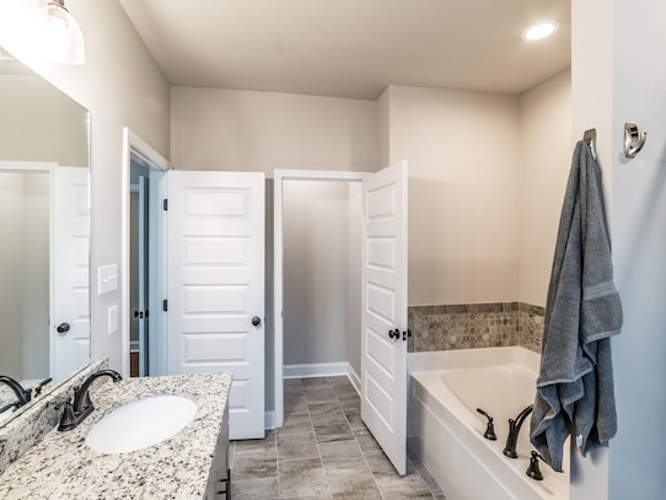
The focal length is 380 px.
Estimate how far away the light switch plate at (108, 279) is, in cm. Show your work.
Endpoints: (108, 264), (108, 292)
Actual size ≈ 12.9 cm
Size in the image = 292 - 264 = 28 px
Distance from the camera = focal length * actual size / size in the image = 380 * 12.9 / 28 = 175.1 cm
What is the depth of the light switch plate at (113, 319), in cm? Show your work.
Endpoints: (113, 305), (113, 333)
Actual size ≈ 13.2 cm
Size in the image = 333 - 305 = 28 px
Distance from the camera = focal length * actual size / size in the image = 380 * 13.2 / 28 = 179.1 cm
